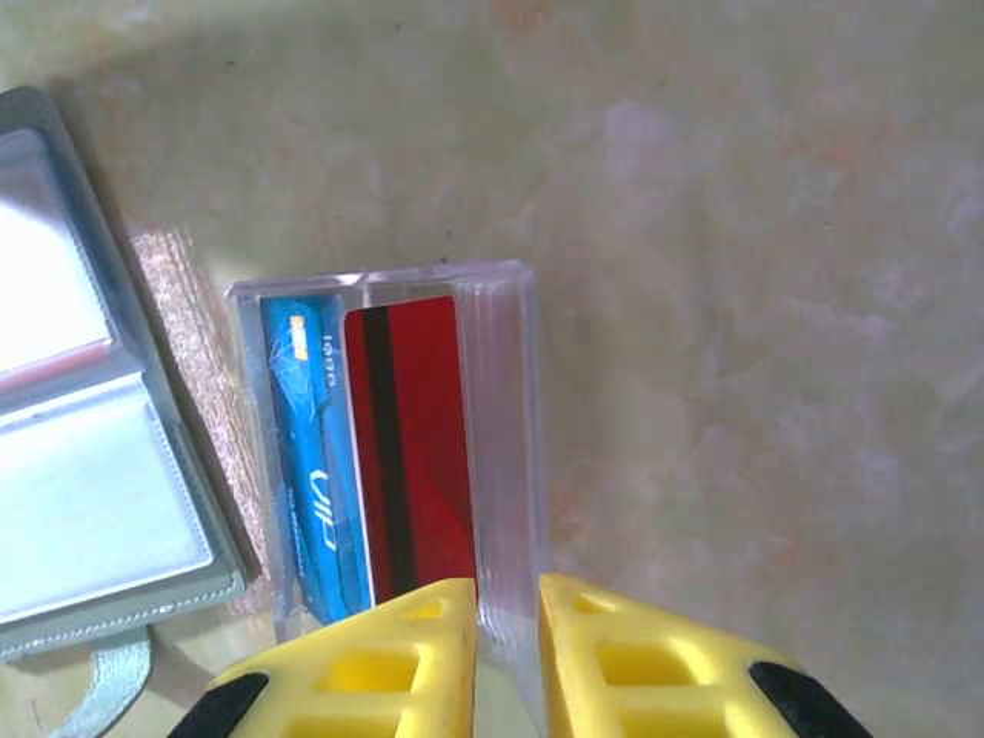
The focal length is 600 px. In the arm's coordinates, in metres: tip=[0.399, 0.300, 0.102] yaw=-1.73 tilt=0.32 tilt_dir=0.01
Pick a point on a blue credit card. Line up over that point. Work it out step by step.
Blue credit card: at (315, 477)
Going straight down, the gripper lands at: (520, 464)
Gap right in the picture ~ -0.050 m
Gap up in the picture ~ 0.004 m
Picture right, in the arm's axes = (cos(yaw), sin(yaw)) = (cos(-1.73), sin(-1.73)) = (-0.159, -0.987)
Picture up, in the arm's axes = (-sin(yaw), cos(yaw)) = (0.987, -0.159)
Move = gap right * picture right + gap up * picture up = -0.050 * (-0.159, -0.987) + 0.004 * (0.987, -0.159) = (0.012, 0.049) m
New position = tip + move = (0.399, 0.300) + (0.012, 0.049) = (0.411, 0.349) m
Distance to move = sqrt(0.012**2 + 0.049**2) = 0.050 m
Lined up to begin with (within 0.02 m)? 0.050 >= 0.02, so no
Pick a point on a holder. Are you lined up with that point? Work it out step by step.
Holder: at (93, 492)
Going straight down, the gripper lands at: (520, 464)
Gap right in the picture ~ -0.130 m
Gap up in the picture ~ -0.008 m
Picture right, in the arm's axes = (cos(yaw), sin(yaw)) = (cos(-1.73), sin(-1.73)) = (-0.159, -0.987)
Picture up, in the arm's axes = (-sin(yaw), cos(yaw)) = (0.987, -0.159)
Move = gap right * picture right + gap up * picture up = -0.130 * (-0.159, -0.987) + (-0.008) * (0.987, -0.159) = (0.013, 0.130) m
New position = tip + move = (0.399, 0.300) + (0.013, 0.130) = (0.412, 0.430) m
Distance to move = sqrt(0.013**2 + 0.130**2) = 0.131 m
Lined up (within 0.02 m)? 0.131 >= 0.02, so no
